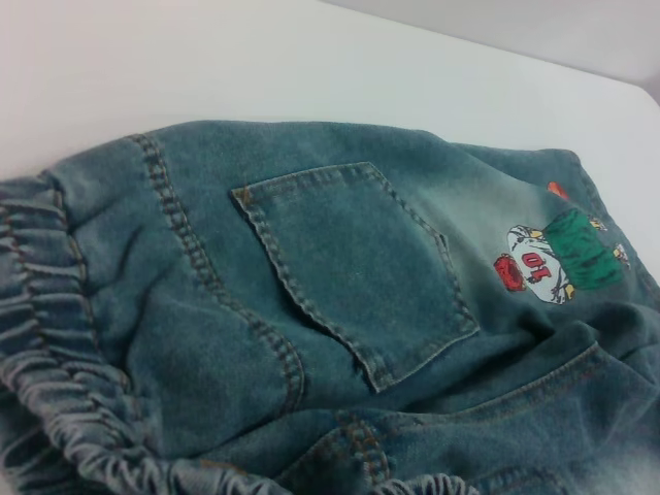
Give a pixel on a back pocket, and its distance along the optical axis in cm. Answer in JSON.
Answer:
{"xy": [351, 268], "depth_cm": 31.3}

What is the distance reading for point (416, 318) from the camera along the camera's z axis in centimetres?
32.0

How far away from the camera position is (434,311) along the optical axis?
1.085 ft

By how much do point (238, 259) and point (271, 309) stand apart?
26 millimetres

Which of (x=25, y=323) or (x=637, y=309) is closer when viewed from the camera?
(x=25, y=323)

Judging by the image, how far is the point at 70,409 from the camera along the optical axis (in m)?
0.193

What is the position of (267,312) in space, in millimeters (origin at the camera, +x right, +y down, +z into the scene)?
(-23, 26, 265)

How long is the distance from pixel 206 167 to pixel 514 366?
17.9cm

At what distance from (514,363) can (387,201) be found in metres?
0.111

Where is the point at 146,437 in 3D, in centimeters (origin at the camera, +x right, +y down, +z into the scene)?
(-5.6, 6.0, 20.1)

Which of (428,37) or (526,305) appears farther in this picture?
(428,37)

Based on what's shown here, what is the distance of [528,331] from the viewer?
36.4 cm

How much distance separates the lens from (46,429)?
0.188 metres

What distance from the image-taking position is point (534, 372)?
306 mm

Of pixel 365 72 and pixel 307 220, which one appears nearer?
pixel 307 220

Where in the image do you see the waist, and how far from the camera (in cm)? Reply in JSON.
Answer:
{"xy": [42, 309], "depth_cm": 20.6}

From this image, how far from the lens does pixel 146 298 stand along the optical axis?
0.749 feet

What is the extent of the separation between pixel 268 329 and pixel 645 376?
0.690 ft

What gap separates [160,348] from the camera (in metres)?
0.215
